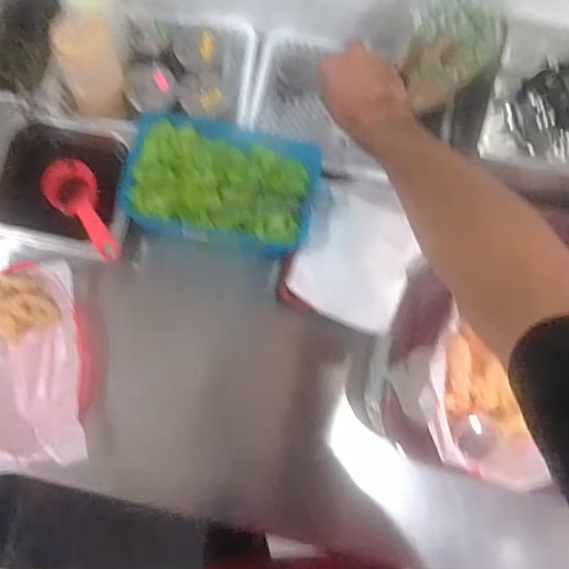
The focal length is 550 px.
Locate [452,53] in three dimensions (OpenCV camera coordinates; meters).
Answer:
(0.153, -0.219, 0.528)

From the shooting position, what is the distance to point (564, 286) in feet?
1.214

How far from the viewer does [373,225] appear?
1.976 ft

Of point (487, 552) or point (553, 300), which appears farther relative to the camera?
point (487, 552)

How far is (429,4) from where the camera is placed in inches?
21.50

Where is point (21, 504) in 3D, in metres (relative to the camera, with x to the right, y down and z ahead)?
(-0.693, 0.570, 1.397)

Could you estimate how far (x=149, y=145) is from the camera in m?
0.608

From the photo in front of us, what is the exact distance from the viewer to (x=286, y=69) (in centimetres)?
69.5

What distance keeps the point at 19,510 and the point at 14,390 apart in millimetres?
971

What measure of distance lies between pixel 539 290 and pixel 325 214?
0.284 m

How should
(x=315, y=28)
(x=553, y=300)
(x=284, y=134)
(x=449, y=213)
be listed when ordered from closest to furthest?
(x=553, y=300)
(x=449, y=213)
(x=315, y=28)
(x=284, y=134)

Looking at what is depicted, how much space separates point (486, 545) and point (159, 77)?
2.190ft

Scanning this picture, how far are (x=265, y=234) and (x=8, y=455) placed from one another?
0.375 meters

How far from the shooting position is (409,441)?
0.626 m

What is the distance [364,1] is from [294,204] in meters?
0.248

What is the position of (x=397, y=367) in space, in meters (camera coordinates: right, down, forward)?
(0.118, 0.088, 0.634)

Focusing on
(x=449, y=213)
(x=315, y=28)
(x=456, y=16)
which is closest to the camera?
(x=449, y=213)

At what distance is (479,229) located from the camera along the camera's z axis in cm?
42.2

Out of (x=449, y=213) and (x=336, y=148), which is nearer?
(x=449, y=213)

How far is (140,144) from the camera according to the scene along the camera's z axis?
0.604m

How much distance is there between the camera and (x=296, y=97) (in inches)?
29.33

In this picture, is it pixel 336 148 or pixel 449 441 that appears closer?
pixel 449 441

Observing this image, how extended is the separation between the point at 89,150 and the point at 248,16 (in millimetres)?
258
